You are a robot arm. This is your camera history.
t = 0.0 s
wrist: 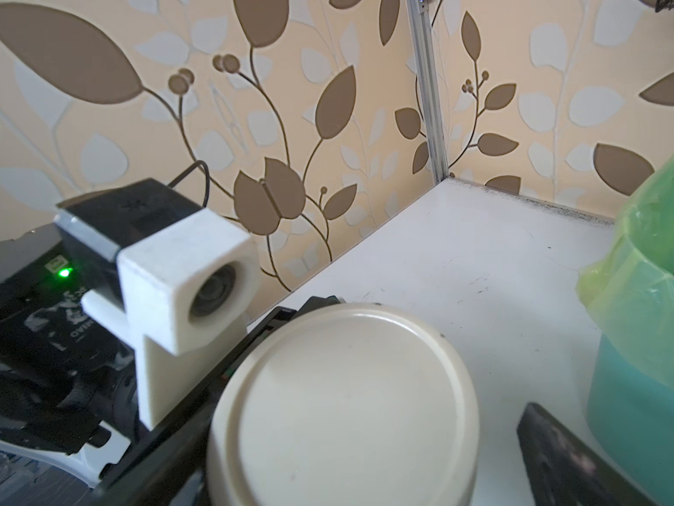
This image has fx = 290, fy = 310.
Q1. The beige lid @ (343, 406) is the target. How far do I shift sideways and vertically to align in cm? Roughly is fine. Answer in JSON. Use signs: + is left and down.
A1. {"left_cm": 1, "down_cm": -1}

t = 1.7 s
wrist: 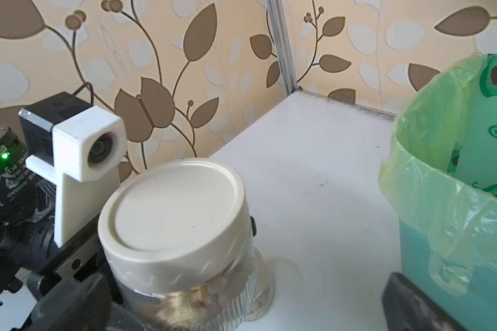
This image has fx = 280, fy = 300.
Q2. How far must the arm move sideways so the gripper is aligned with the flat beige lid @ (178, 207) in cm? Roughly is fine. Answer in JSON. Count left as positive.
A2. {"left_cm": 4}

